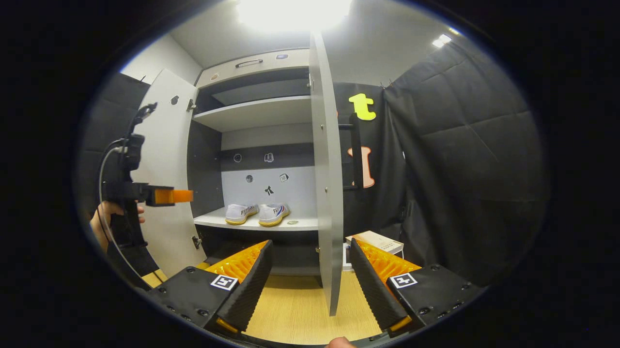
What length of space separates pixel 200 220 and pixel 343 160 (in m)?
0.908

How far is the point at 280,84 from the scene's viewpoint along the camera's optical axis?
0.522 m

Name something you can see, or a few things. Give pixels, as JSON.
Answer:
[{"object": "floor", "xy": [295, 309]}]

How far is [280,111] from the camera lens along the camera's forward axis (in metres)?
0.538

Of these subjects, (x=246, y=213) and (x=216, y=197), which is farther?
(x=216, y=197)

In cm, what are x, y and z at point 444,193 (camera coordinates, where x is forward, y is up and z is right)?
(60.7, -9.8, 72.2)

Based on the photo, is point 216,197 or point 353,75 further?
point 353,75

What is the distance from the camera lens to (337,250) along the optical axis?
169 mm

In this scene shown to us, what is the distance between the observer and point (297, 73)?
451 mm

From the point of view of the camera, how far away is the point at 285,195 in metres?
0.714

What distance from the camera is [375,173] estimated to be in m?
1.036

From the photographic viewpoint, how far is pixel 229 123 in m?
0.582

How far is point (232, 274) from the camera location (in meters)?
0.075

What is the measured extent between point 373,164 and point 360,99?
0.619 m

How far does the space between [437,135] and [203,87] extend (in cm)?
115.6

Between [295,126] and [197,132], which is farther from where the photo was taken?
[295,126]

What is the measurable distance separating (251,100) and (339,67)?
3.385 feet

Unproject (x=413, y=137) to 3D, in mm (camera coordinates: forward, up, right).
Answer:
(819, 294, 665)
